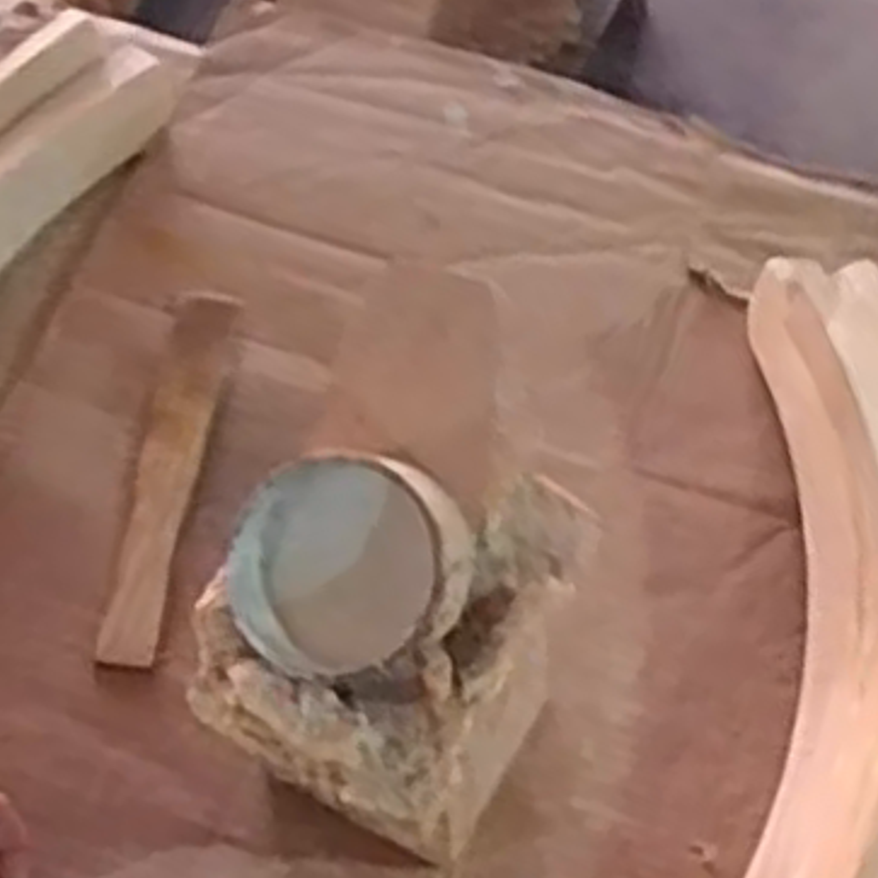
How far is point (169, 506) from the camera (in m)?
0.817
